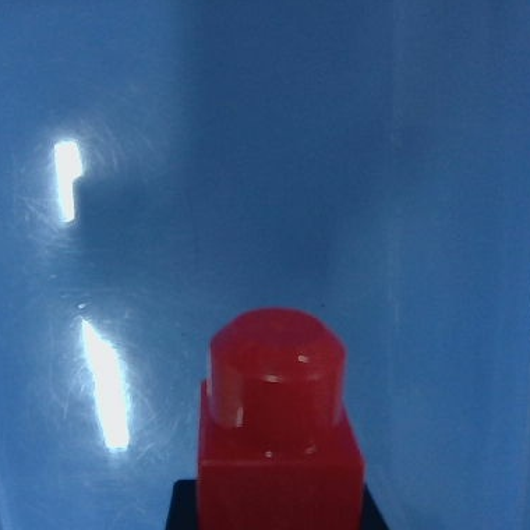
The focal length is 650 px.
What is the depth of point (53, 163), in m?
0.211
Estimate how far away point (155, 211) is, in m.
0.220
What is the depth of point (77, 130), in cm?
20.8
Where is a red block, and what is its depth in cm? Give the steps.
Location: (281, 462)
Endpoints: (198, 463), (363, 463)
Span in the image = 363 - 198 = 165 px
Real span ≈ 3.1 cm
Depth = focal length · real span / span in the image = 650 · 3.1 / 165 = 12.2 cm
